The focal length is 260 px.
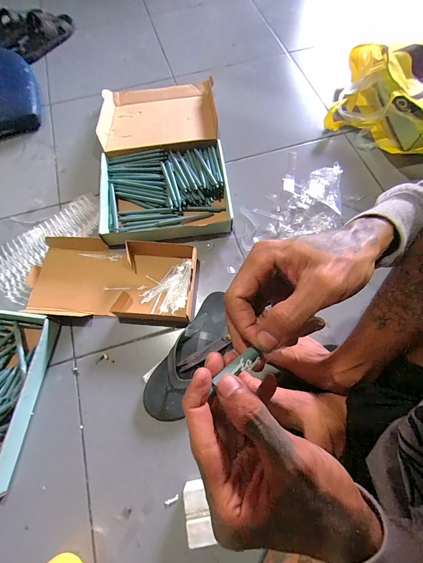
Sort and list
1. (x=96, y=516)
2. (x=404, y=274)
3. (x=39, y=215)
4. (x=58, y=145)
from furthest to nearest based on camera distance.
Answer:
(x=58, y=145) → (x=39, y=215) → (x=96, y=516) → (x=404, y=274)

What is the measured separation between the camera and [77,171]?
0.69m

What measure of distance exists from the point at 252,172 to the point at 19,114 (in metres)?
0.66

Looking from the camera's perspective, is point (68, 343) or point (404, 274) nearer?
point (404, 274)

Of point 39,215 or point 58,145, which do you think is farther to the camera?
point 58,145

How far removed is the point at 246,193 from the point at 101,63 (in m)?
1.06

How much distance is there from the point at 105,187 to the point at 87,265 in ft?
0.66

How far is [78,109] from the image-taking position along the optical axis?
81.5cm

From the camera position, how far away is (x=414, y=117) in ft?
2.08

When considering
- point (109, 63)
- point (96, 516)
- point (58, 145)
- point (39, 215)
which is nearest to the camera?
point (96, 516)

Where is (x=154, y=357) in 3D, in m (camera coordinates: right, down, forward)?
(-0.117, 0.156, 0.537)

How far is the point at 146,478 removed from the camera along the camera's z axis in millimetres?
455

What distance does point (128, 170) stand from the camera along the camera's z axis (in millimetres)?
669

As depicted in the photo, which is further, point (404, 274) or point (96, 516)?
point (96, 516)

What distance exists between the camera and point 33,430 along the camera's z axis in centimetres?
48.8

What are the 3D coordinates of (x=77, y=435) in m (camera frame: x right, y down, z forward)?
(-0.247, 0.285, 0.484)

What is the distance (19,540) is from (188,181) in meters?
0.74

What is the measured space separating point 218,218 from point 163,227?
0.14 meters

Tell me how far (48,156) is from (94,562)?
0.91 meters

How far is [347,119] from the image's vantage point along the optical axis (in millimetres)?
698

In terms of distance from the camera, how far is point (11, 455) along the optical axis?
449 millimetres

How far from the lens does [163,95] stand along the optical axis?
78.3cm

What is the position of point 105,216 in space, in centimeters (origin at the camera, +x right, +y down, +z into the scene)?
(-24.9, -15.4, 61.8)
